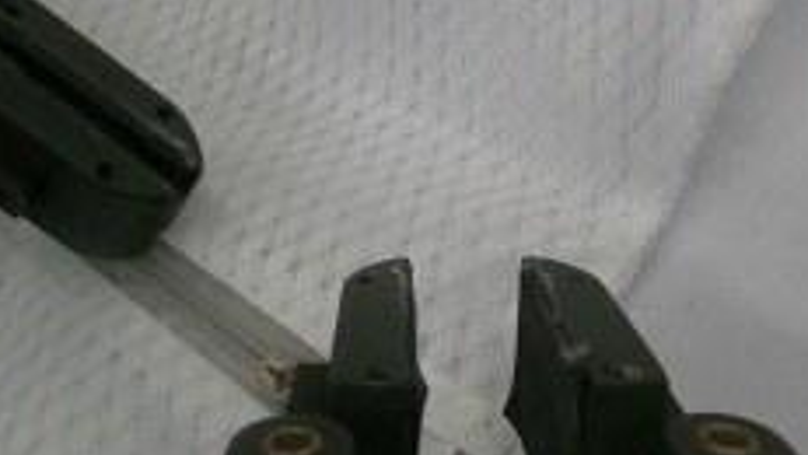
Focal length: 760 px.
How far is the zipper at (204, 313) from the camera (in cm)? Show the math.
True span: about 1.3 cm
Edge pixels: (185, 337), (227, 285)
Span in the image = sqrt((227 - 185)^2 + (337 - 285)^2) = 67 px
Distance = focal length * true span / span in the image = 760 * 1.3 / 67 = 14.7 cm
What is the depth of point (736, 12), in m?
0.139
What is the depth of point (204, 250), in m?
0.159
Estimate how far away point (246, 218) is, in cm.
16.0
